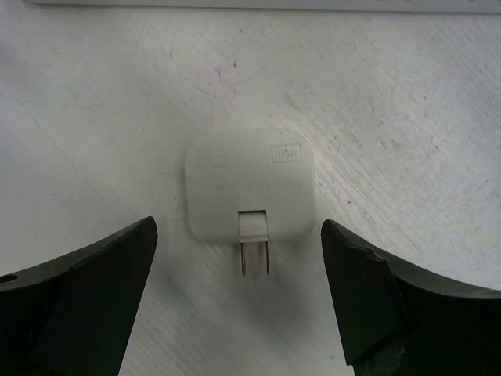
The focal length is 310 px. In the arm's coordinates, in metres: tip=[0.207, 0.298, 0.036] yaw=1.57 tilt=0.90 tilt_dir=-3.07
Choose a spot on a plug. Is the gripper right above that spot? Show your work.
Plug: pixel (251, 178)
Going straight down, the gripper lands at: (239, 225)
Offset right in the picture ≈ 0.006 m
Offset up in the picture ≈ 0.023 m
Picture right, in the arm's axes = (cos(yaw), sin(yaw)) = (cos(1.57), sin(1.57)) = (0.001, 1.000)
Picture up, in the arm's axes = (-sin(yaw), cos(yaw)) = (-1.000, 0.001)
Move = offset right · picture right + offset up · picture up = 0.006 · (0.001, 1.000) + 0.023 · (-1.000, 0.001) = (-0.023, 0.006) m
New position = tip + move = (0.207, 0.298) + (-0.023, 0.006) = (0.184, 0.304) m
Length of the move = √((-0.023)² + 0.006²) = 0.024 m
Lined up (within 0.02 m)? 0.024 ≥ 0.02, so no
